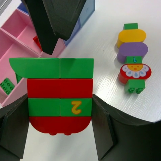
the green brick seen at <76, 107> length: 3 centimetres.
the green brick seen at <76, 107> depth from viewpoint: 13 centimetres.
